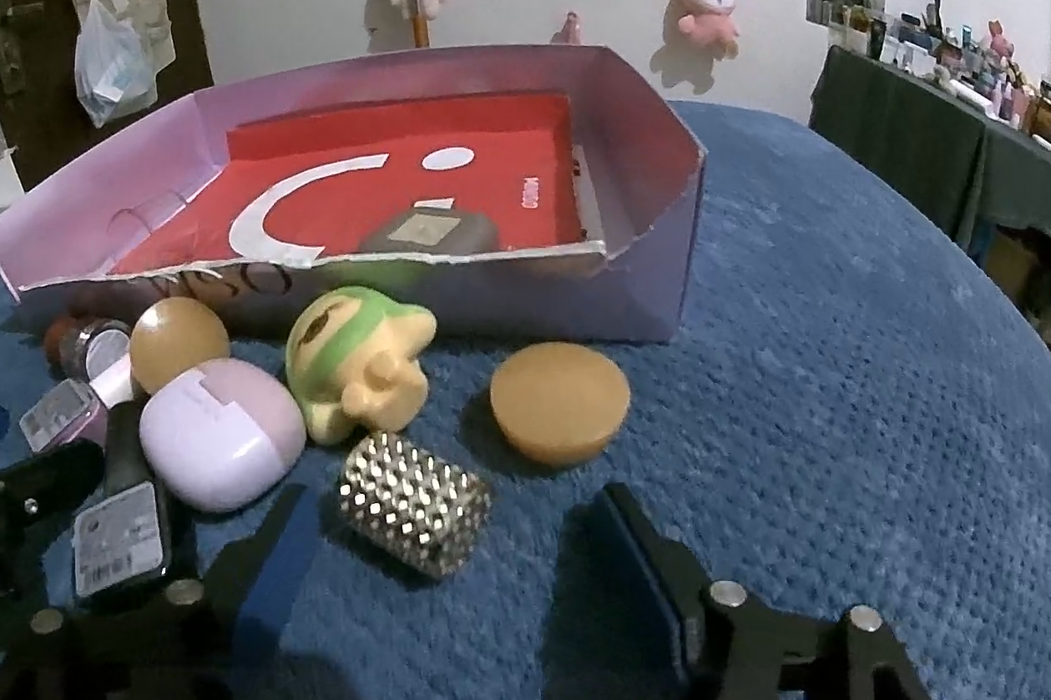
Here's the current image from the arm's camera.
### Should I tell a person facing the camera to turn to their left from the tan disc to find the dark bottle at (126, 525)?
no

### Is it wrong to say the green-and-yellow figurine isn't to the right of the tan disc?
no

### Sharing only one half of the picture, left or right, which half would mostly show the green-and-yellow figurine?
left

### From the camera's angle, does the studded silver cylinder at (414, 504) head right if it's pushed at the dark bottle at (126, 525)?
no

